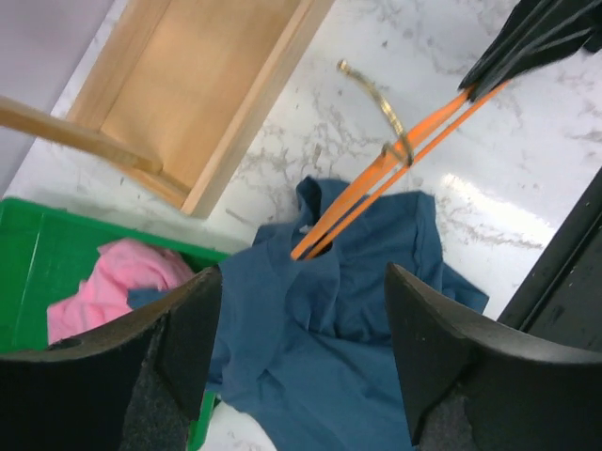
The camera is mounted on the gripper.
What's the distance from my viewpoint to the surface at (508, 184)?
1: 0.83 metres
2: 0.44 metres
2
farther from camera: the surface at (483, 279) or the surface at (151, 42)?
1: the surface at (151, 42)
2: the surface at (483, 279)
1
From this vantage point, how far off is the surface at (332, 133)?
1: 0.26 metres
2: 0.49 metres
2
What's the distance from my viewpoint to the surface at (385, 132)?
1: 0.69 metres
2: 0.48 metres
2
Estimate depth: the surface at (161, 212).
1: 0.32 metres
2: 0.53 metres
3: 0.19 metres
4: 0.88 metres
2
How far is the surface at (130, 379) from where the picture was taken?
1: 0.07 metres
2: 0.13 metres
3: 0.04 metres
1
